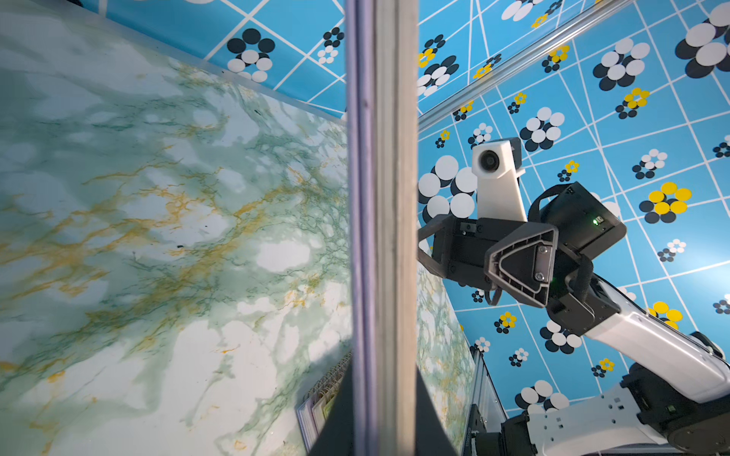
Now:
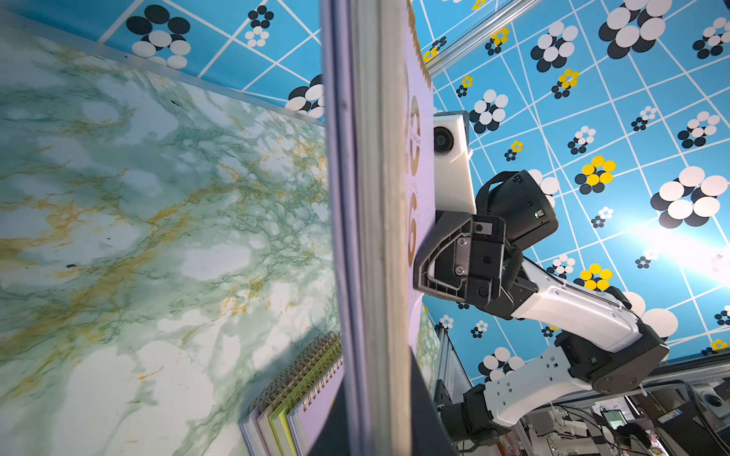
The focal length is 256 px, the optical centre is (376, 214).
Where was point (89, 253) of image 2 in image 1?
[192, 237]
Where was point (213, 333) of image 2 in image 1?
[278, 321]
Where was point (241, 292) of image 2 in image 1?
[301, 286]
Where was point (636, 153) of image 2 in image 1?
[717, 182]
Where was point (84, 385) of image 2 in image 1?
[185, 350]
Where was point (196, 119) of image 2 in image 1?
[272, 126]
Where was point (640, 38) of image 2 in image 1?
[726, 56]
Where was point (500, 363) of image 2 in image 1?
[540, 397]
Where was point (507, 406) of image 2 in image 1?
[556, 442]
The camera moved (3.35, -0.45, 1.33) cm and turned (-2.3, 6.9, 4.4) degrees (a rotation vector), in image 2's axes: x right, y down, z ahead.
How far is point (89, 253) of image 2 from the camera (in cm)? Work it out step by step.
In image 1: (192, 237)
Lens distortion: small
Corrected for the turn = (192, 237) rotated by (2.3, -6.9, -4.4) degrees = (144, 245)
Parallax in x = 144 - 89 = 55 px
Pixels from centre = 144 - 376 = -232 px
Depth = (focal length · move right - pixels from centre · move ahead) / parallax = (256 · 3.35 - (-232) · 1.33) / 55 = (857.6 - (-308.56)) / 55 = 1166.16 / 55 = 21.2 cm
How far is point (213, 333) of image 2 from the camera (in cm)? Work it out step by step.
In image 1: (278, 321)
Lens distortion: small
Corrected for the turn = (278, 321) rotated by (2.3, -6.9, -4.4) degrees = (251, 323)
Parallax in x = 251 - 213 = 38 px
Pixels from centre = 251 - 376 = -125 px
Depth = (focal length · move right - pixels from centre · move ahead) / parallax = (256 · 3.35 - (-125) · 1.33) / 38 = (857.6 - (-166.25)) / 38 = 1023.85 / 38 = 26.9 cm
